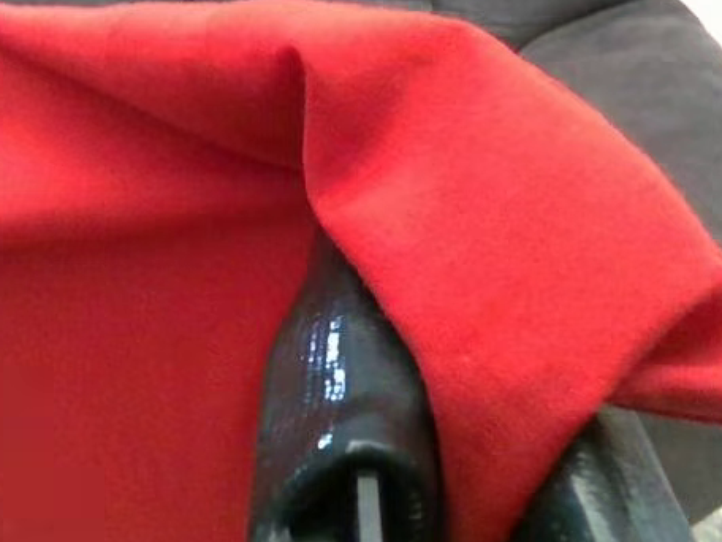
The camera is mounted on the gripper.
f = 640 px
point (x=176, y=133) observed depth: 8.7 cm
point (x=352, y=268) camera depth: 7.0 cm
shallower of point (x=271, y=80) and point (x=537, y=13): point (x=271, y=80)
point (x=236, y=34) depth (from camera): 6.9 cm
proximity winner point (x=575, y=452) vs point (x=140, y=114): point (x=575, y=452)
